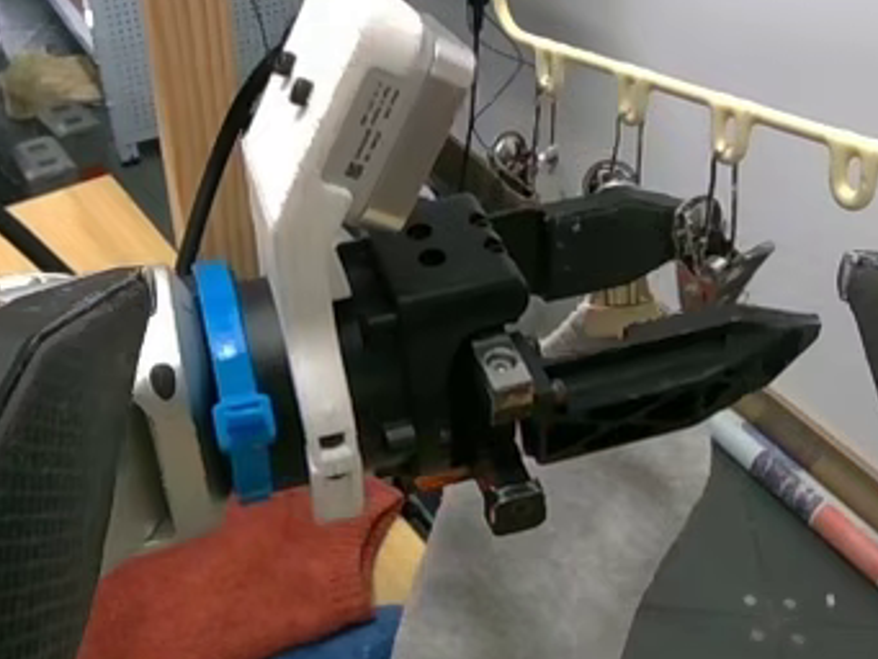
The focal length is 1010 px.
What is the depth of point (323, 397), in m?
0.21
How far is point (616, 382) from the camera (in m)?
0.24
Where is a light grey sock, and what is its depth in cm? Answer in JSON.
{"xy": [511, 639], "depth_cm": 33.9}
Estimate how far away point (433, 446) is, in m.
0.24
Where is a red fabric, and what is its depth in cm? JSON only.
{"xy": [191, 613], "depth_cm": 41.0}
